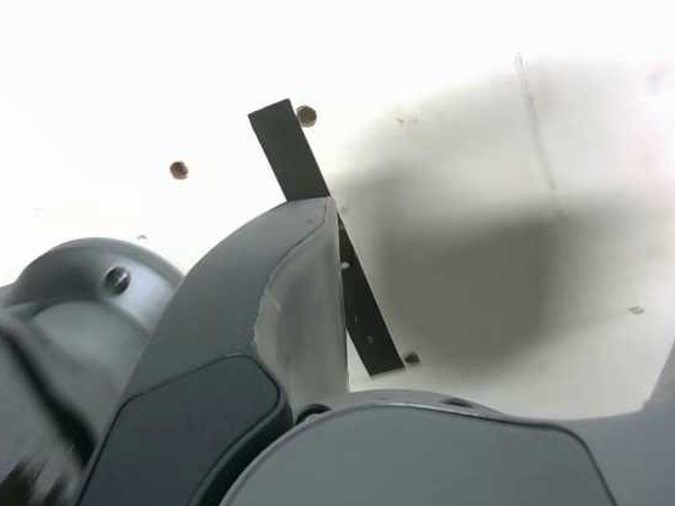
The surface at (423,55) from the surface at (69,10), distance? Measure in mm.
145 mm
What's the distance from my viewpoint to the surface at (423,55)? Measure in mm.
188 mm
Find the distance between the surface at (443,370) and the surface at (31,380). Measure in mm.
187 mm
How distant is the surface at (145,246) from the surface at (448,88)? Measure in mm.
159 mm
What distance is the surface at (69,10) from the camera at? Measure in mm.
188 mm
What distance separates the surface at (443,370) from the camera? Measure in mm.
253 mm
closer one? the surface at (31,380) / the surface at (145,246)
the surface at (31,380)
